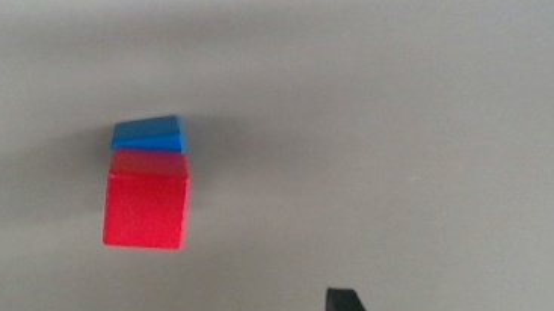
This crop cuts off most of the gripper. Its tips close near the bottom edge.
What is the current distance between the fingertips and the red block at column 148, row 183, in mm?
Roughly 189 millimetres.
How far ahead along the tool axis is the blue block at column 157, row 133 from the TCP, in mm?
Roughly 246 millimetres.
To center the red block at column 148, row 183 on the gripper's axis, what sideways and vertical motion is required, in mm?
17 millimetres left / 20 millimetres down.
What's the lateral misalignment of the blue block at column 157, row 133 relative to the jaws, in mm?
14 millimetres left.
